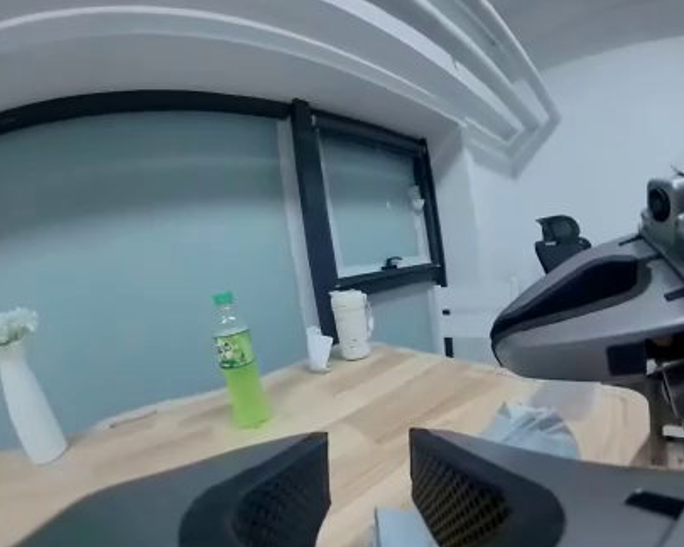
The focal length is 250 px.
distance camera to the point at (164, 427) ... 40.1 cm.
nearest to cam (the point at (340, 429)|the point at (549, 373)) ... The point at (549, 373).
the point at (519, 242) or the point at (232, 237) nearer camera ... The point at (232, 237).
